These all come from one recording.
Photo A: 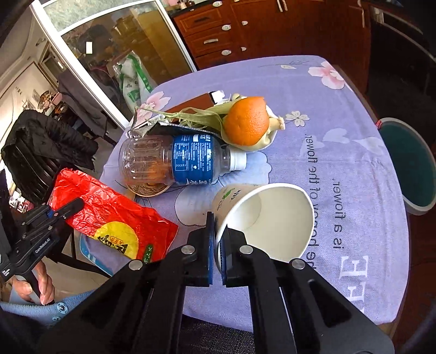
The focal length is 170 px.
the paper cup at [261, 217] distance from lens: 16 cm.
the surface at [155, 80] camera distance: 103 cm.
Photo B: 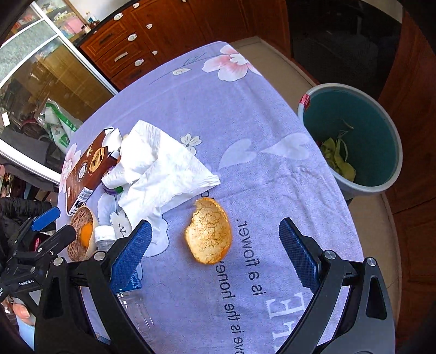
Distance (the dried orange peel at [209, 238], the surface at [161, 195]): 8 cm.
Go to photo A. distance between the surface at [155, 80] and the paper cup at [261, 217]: 124 cm.
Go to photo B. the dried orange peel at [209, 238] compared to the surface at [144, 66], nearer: The dried orange peel at [209, 238].
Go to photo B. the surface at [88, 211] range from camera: 23 cm.
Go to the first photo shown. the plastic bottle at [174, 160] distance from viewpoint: 18 cm.
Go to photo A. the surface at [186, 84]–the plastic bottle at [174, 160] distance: 37 cm.
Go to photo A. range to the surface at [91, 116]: 103 cm.
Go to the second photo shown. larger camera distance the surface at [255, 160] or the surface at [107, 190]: The surface at [107, 190].
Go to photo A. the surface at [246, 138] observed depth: 17 cm.
